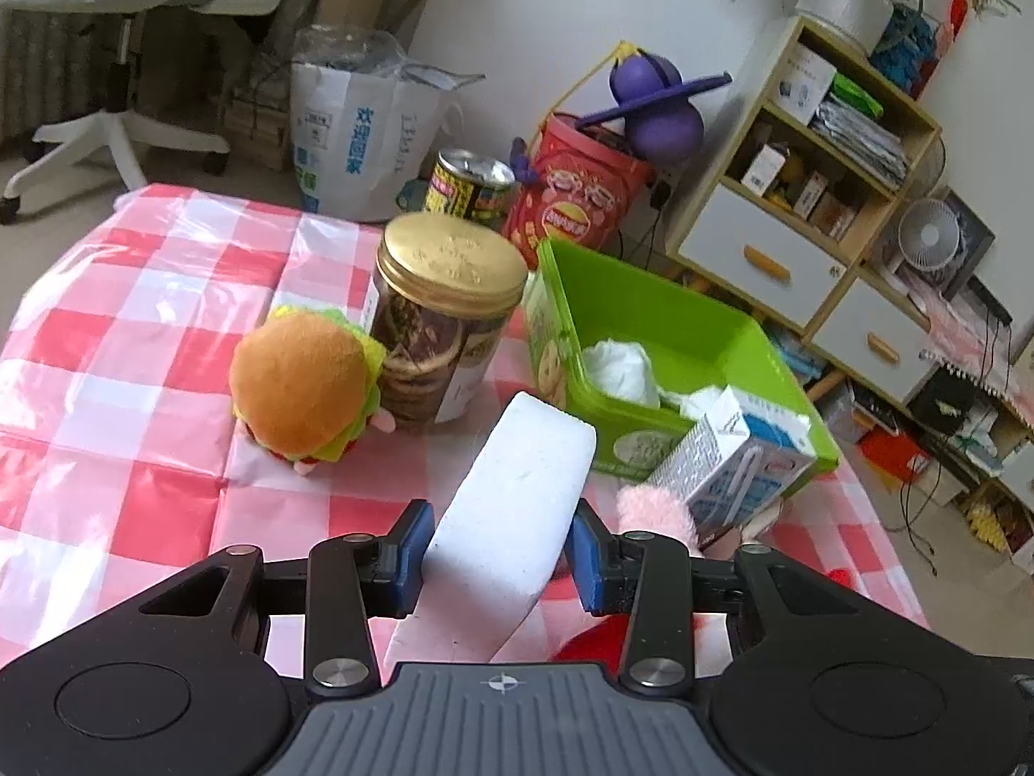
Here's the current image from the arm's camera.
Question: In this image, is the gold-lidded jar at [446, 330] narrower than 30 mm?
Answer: No

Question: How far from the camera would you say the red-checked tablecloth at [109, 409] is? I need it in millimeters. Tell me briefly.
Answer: 245 mm.

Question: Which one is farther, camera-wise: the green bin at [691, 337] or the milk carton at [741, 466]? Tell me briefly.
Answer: the green bin

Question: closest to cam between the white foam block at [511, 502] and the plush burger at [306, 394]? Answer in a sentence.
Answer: The nearer one is the white foam block.

